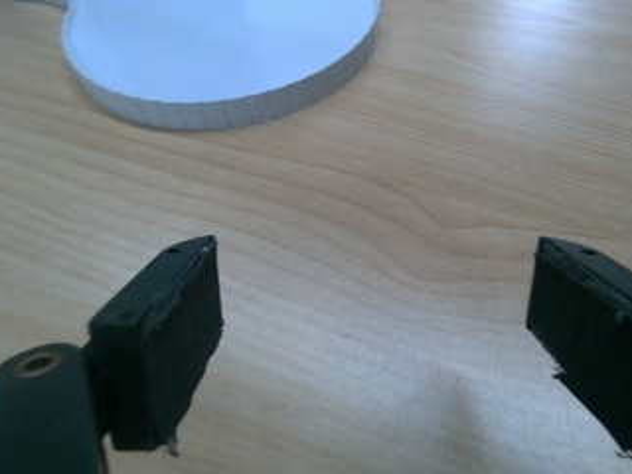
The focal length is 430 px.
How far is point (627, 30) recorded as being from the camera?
222 millimetres

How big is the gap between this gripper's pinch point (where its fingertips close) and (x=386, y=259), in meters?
0.046

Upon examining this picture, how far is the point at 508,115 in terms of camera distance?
0.193m

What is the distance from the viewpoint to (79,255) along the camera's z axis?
6.56 inches

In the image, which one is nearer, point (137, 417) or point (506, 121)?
point (137, 417)

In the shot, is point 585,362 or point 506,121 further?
point 506,121

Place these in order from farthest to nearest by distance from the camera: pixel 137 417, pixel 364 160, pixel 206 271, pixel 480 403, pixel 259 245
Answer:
pixel 364 160, pixel 259 245, pixel 480 403, pixel 206 271, pixel 137 417

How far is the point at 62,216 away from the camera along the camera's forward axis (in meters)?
0.178

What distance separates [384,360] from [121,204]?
0.399ft

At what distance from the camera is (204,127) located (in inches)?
7.80

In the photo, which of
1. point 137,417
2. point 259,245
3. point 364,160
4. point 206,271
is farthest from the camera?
point 364,160

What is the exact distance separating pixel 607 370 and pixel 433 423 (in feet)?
0.217

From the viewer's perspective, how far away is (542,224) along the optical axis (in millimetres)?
160

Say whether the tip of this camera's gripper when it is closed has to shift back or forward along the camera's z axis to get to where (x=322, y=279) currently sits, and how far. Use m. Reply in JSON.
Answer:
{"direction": "forward", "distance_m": 0.042}

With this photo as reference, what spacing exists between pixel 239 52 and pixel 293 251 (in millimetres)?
112

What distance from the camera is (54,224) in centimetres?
17.6

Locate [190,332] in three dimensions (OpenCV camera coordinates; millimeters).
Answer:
(-23, 18, 80)

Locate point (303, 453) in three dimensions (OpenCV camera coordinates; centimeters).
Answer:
(-0.4, 6.2, 12.3)

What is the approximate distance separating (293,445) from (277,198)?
0.301 feet

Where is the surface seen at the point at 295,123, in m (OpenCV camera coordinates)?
(-0.009, -0.052, 0.199)

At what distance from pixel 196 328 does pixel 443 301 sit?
9.1cm

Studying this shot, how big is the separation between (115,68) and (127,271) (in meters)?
0.108

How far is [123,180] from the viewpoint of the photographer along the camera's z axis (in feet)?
0.611

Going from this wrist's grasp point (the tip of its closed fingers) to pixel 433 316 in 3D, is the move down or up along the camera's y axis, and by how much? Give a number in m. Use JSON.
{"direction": "down", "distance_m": 0.020}

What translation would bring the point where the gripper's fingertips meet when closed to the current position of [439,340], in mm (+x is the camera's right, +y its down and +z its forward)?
(26, 27, 26)

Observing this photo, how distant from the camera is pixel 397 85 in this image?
0.209 meters

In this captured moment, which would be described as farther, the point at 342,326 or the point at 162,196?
the point at 162,196
